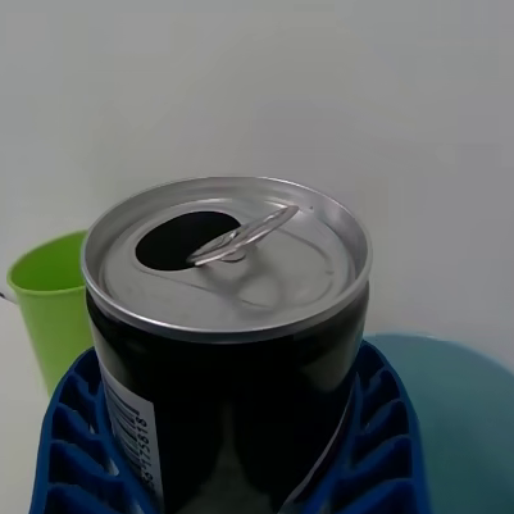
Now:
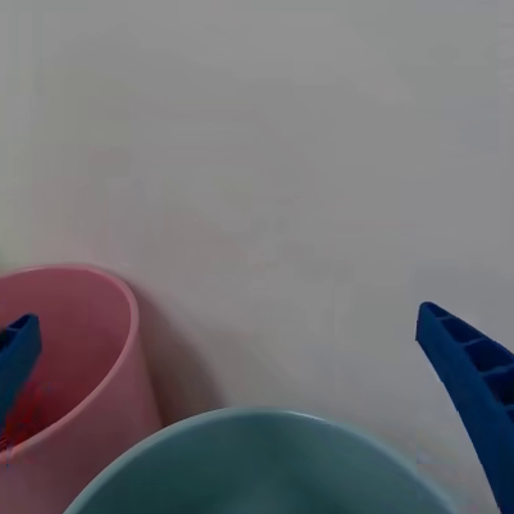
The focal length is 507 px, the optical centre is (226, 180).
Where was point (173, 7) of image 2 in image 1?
[360, 80]
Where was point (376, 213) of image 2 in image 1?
[488, 211]
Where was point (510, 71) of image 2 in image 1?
out of view
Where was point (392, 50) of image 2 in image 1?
[501, 109]
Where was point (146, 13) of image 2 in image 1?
[341, 83]
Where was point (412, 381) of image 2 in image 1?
[512, 335]
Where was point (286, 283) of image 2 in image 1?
[421, 262]
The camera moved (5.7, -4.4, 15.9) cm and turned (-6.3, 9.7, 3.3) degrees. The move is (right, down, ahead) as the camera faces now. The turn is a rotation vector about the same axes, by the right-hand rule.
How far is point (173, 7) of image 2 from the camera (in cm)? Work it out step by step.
In image 1: (360, 80)
Lens distortion: small
Corrected for the turn = (360, 80) rotated by (6.3, -9.7, -3.3) degrees = (266, 19)
Disparity in x = 266 - 173 = 93 px
Pixels from centre = 266 - 226 = 40 px
Depth = (focal length * move right - pixels from centre * move ahead) / disparity = (507 * 5.7 - 40 * 15.9) / 93 = (2889.9 - 636) / 93 = 2253.9 / 93 = 24.2 cm
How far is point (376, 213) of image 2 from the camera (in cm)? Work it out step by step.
In image 1: (488, 211)
Lens distortion: small
Corrected for the turn = (488, 211) rotated by (6.3, -9.7, -3.3) degrees = (387, 143)
Disparity in y = 143 - 213 = -70 px
Pixels from centre = 143 - 180 = -37 px
Depth = (focal length * move down - pixels from centre * move ahead) / disparity = (507 * (-4.4) - (-37) * 15.9) / (-70) = (-2230.8 - (-588.3)) / (-70) = -1642.5 / (-70) = 23.5 cm
